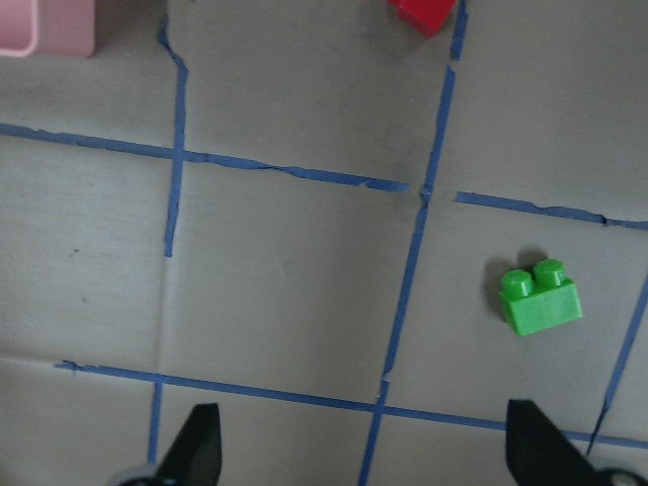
(1) Going left to right through the image, is the green two-stud plastic brick at column 541, row 303 the first of the green two-stud plastic brick at column 541, row 303 and the red block at column 426, row 15 you would count?
Solution: no
(2) Suppose the red block at column 426, row 15 stays put and the gripper edges right from the camera's view. Does the gap between them shrink?
Solution: yes
(3) Someone who gets it right says the green two-stud plastic brick at column 541, row 303 is on which side of the gripper in the camera view, left or right?
Solution: right
